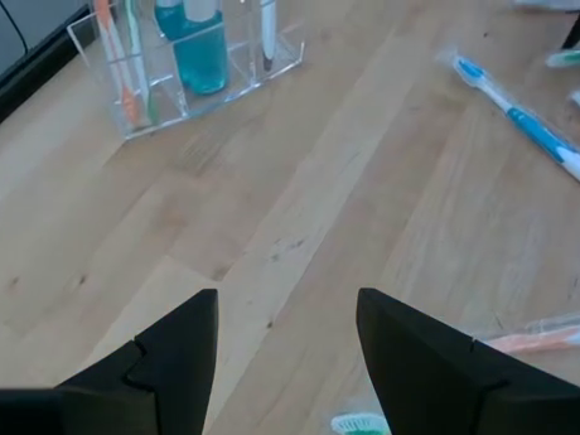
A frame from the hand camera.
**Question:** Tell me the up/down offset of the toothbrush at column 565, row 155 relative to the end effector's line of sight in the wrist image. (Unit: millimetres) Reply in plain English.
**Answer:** Go 4 mm up.

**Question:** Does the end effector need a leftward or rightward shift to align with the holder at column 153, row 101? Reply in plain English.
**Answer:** I'd say left.

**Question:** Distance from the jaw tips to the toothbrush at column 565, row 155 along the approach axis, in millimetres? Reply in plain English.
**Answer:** Roughly 217 mm ahead of the tips.

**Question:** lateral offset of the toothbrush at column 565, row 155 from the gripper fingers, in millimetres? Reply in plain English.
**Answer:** 234 mm right.

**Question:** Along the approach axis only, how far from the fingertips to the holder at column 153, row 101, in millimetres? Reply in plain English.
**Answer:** I'd say 246 mm.

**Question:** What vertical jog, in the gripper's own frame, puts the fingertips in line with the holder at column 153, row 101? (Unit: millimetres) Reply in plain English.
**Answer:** It's 42 mm up.

